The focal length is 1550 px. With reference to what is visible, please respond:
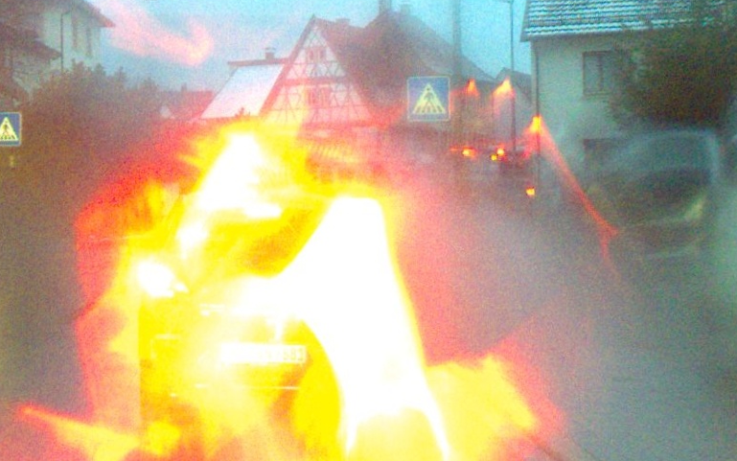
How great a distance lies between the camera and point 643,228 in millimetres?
22771

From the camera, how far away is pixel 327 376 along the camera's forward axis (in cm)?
937

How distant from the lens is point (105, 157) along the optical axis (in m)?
43.8

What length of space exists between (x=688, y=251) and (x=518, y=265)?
469 cm

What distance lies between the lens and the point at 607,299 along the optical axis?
60.6 feet

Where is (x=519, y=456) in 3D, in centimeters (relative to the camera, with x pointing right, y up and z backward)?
(85, -124, -909)

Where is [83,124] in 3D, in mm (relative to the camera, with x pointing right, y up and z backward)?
(-6705, 2394, -36063)

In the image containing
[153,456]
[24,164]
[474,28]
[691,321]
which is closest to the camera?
[153,456]

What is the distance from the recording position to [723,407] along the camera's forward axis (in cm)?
1057

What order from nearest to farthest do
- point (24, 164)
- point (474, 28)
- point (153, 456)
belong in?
point (153, 456) → point (474, 28) → point (24, 164)

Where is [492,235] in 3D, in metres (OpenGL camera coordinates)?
(2.40, -0.09, -31.06)

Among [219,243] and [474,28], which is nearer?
[219,243]

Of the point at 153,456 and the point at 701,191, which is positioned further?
the point at 701,191

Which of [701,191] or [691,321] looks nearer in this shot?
[691,321]

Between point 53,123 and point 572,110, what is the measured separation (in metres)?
18.1

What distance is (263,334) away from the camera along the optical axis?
936 centimetres

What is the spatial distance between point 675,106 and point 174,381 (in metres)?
20.9

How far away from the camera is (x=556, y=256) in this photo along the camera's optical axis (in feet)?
90.8

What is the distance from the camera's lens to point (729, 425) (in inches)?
381

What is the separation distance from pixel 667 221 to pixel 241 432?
14378mm

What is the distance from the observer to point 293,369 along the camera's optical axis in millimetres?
9378

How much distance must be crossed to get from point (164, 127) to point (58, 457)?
38654 mm

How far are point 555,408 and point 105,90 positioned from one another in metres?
35.5
